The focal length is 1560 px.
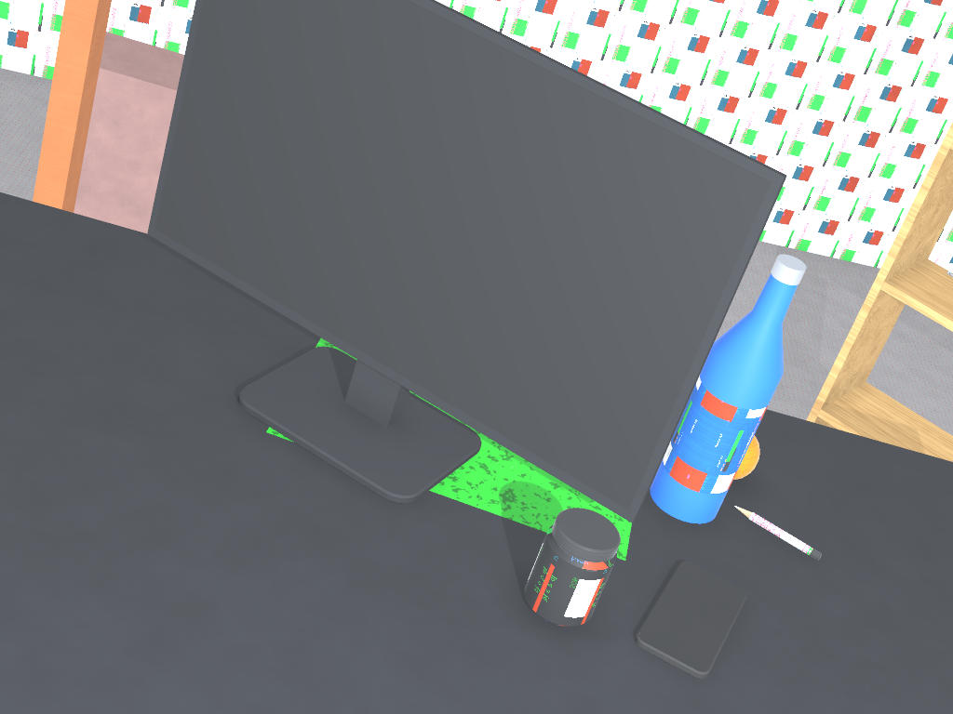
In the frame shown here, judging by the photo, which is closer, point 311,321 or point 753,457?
point 311,321

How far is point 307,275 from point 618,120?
39.1cm

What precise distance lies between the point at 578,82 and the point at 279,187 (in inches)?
14.00

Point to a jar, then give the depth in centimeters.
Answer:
(572, 567), 139.8 centimeters

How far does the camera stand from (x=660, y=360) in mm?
1410

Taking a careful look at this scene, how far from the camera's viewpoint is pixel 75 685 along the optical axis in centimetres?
121.0

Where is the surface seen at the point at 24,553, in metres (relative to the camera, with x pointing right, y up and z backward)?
(-0.380, -0.165, -1.315)

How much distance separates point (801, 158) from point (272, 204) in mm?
3272

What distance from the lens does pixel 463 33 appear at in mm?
1400

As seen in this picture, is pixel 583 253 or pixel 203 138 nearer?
pixel 583 253

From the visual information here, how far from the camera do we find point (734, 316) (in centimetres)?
426.2

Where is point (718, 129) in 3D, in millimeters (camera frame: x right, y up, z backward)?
(701, 658, -4526)

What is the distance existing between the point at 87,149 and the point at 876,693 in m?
2.14

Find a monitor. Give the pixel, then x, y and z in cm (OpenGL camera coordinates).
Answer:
(454, 240), at (-2.1, 11.0, -147.8)

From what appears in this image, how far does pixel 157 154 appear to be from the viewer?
3.13 m

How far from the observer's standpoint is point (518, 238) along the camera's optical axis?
1.44 meters

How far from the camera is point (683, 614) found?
1493mm

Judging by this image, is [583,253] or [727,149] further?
[583,253]

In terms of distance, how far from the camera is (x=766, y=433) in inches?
72.62
